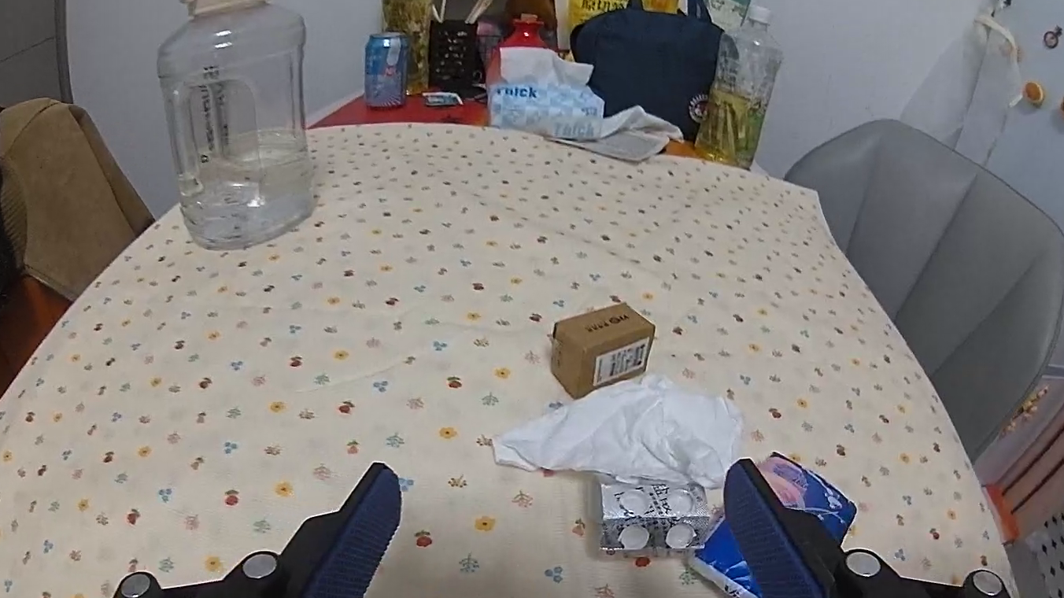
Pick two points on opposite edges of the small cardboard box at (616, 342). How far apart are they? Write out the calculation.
Actual size: about 5.7 cm
Endpoints: (550, 365), (655, 330)
Size in the image = sqrt((655 - 550)^2 + (365 - 330)^2) = 111 px
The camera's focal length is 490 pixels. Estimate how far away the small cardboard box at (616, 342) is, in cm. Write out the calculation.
Depth = focal length * actual size / size in the image = 490 * 5.7 / 111 = 25.2 cm
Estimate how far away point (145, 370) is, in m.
0.206
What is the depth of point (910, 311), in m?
0.560
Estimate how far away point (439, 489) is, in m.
0.193
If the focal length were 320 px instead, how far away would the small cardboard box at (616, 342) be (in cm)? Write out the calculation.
Depth = focal length * actual size / size in the image = 320 * 5.7 / 111 = 16.4 cm
